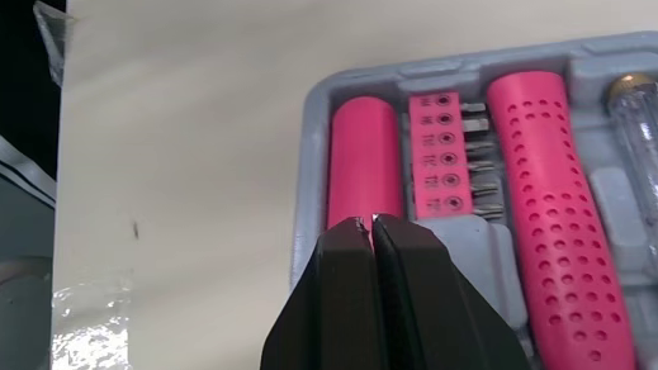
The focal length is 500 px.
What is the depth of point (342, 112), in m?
0.165
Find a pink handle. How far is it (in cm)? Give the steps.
Location: (574, 298)
Endpoints: (521, 259), (606, 240)
Apparent size = sqrt((606 - 521)^2 + (259 - 240)^2) = 87 px
Actual size: about 2.2 cm
Distance from the camera = focal length * actual size / apparent size = 500 * 2.2 / 87 = 12.6 cm
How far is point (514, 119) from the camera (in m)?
0.151
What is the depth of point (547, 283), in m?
0.125
